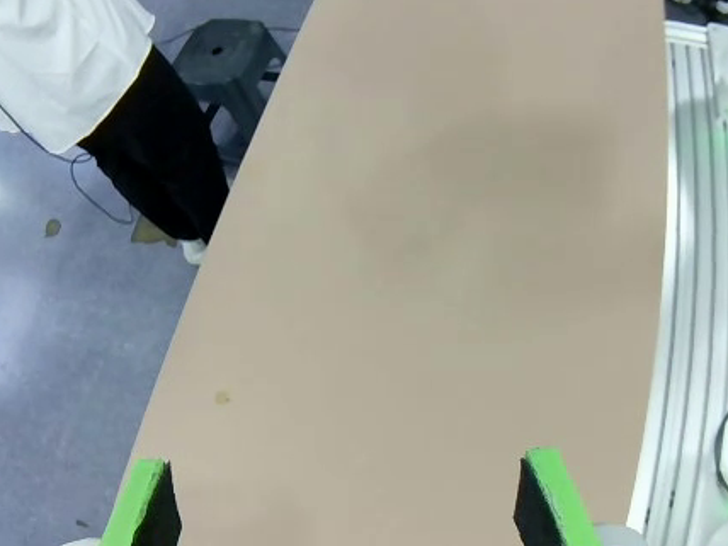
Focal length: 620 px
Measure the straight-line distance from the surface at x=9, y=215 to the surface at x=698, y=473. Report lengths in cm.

251.2 centimetres.

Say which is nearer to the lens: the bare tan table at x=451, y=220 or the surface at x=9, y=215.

The bare tan table at x=451, y=220.

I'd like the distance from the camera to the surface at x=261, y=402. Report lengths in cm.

73.1 centimetres.

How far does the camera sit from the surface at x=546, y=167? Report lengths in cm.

78.7 centimetres.

